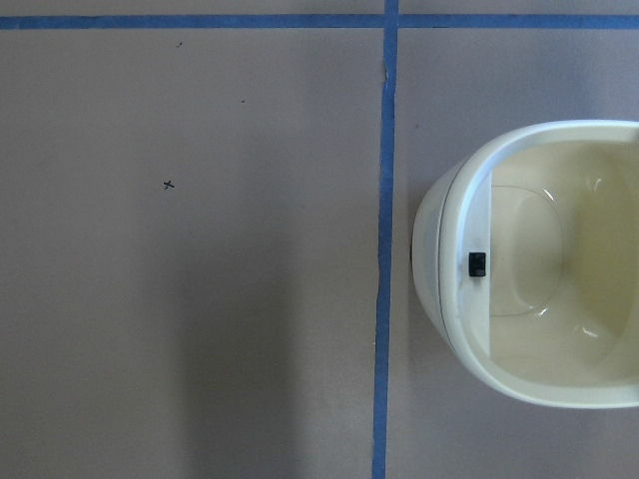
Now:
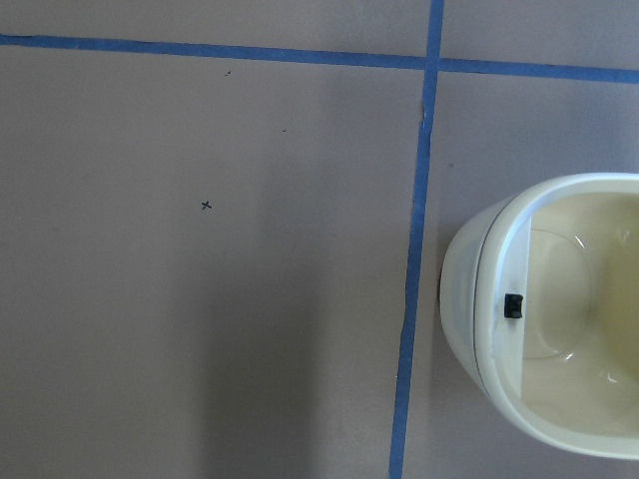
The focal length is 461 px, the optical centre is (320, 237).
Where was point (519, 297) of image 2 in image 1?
[482, 255]
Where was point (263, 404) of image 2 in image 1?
[243, 381]
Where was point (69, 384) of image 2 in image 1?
[45, 377]
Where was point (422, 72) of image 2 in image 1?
[382, 30]
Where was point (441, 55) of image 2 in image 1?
[400, 11]
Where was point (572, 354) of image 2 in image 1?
[547, 309]
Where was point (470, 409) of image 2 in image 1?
[450, 370]
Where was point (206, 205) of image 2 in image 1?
[168, 184]
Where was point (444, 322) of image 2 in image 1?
[417, 286]
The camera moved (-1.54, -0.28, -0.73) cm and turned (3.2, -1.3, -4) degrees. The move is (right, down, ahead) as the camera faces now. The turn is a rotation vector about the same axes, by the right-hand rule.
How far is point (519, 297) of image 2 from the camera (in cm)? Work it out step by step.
Match in image 1: (482, 255)
Lens distortion: small
Without the rotation = (482, 255) rotated by (-3.2, 1.3, 4) degrees = (492, 293)
Disparity in x = 492 - 519 = -27 px
Pixels from centre = 492 - 320 = 172 px
Depth = (focal length * move right - pixels from centre * move ahead) / disparity = (461 * (-1.54) - 172 * (-0.73)) / (-27) = (-709.94 - (-125.56)) / (-27) = -584.38 / (-27) = 21.6 cm
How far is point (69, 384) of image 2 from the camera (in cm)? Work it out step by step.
Match in image 1: (45, 377)
Lens distortion: small
Without the rotation = (45, 377) rotated by (-3.2, 1.3, 4) degrees = (44, 384)
Disparity in x = 44 - 69 = -25 px
Pixels from centre = 44 - 320 = -276 px
Depth = (focal length * move right - pixels from centre * move ahead) / disparity = (461 * (-1.54) - (-276) * (-0.73)) / (-25) = (-709.94 - 201.48) / (-25) = -911.42 / (-25) = 36.5 cm
